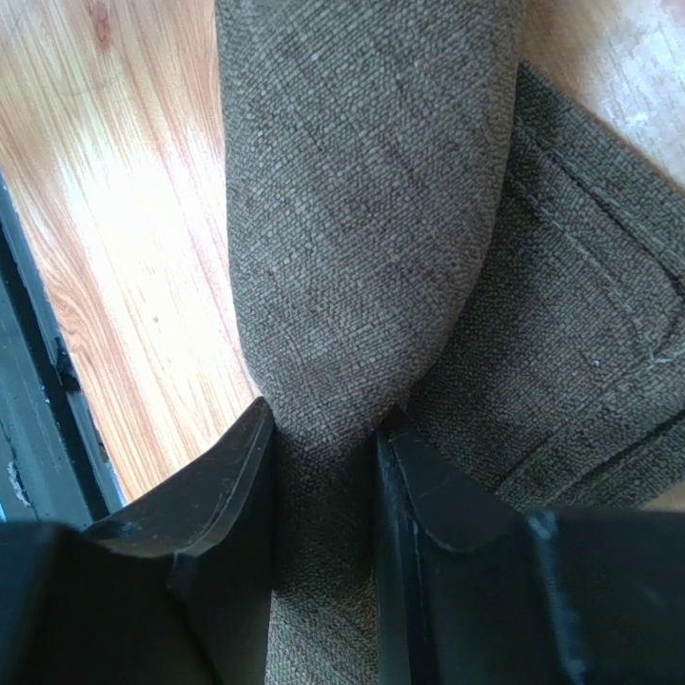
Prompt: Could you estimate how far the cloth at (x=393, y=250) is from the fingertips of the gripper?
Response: 2.2 inches

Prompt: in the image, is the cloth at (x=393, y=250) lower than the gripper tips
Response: no

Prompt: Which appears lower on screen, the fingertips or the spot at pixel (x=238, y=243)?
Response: the fingertips

